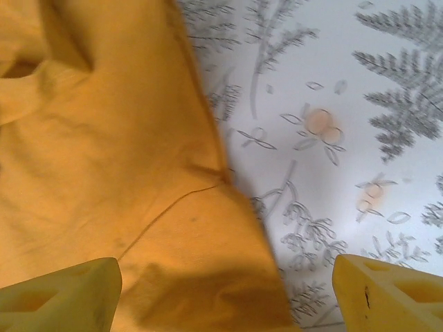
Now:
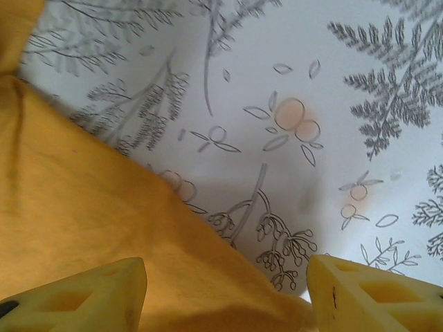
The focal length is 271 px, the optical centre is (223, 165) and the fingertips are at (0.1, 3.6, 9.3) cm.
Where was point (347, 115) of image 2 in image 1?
[366, 125]
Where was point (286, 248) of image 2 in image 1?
[308, 233]
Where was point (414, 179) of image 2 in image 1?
[424, 183]
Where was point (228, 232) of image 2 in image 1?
[259, 214]
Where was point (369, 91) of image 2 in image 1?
[386, 107]
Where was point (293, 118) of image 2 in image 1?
[320, 125]
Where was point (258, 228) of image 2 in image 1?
[285, 213]
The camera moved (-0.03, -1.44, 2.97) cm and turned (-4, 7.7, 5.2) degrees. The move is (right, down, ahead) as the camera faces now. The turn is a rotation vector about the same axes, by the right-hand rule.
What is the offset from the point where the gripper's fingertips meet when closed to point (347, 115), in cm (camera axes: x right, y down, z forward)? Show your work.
Same point in image 1: (366, 125)
Lens distortion: small
Without the rotation = (366, 125) rotated by (4, -7.7, -5.2) degrees = (319, 98)
Shift in x = 319 - 347 = -28 px
Pixels from centre = 319 - 223 = 96 px
Depth = (focal length * move right - pixels from centre * move ahead) / shift = (271 * (-0.03) - 96 * 2.97) / (-28) = (-8.13 - 285.12) / (-28) = -293.25 / (-28) = 10.5 cm
Right of the camera = (x - centre x) * depth / focal length = (347 - 223) * 10.5 / 271 = 4.8 cm
Down from the camera = (y - centre y) * depth / focal length = (115 - 165) * 10.5 / 271 = -1.9 cm
Offset = (right, down, depth) - fingertips = (4.8, -1.9, 10.5) - (0.1, 3.6, 9.3) = (4.7, -5.5, 1.2) cm
Would closing now pinch that exact spot? no
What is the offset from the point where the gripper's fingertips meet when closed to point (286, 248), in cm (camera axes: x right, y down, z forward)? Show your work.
Same point in image 1: (308, 233)
Lens distortion: small
Without the rotation = (308, 233) rotated by (4, -7.7, -5.2) degrees = (273, 205)
Shift in y = 205 - 248 = -43 px
Pixels from centre = 205 - 165 = 40 px
Depth = (focal length * move down - pixels from centre * move ahead) / shift = (271 * (-1.44) - 40 * 2.97) / (-43) = (-390.24 - 118.8) / (-43) = -509.04 / (-43) = 11.8 cm
Right of the camera = (x - centre x) * depth / focal length = (286 - 223) * 11.8 / 271 = 2.7 cm
Down from the camera = (y - centre y) * depth / focal length = (248 - 165) * 11.8 / 271 = 3.6 cm
Offset = (right, down, depth) - fingertips = (2.7, 3.6, 11.8) - (0.1, 3.6, 9.3) = (2.6, 0.0, 2.5) cm
Would closing now pinch that exact spot? no
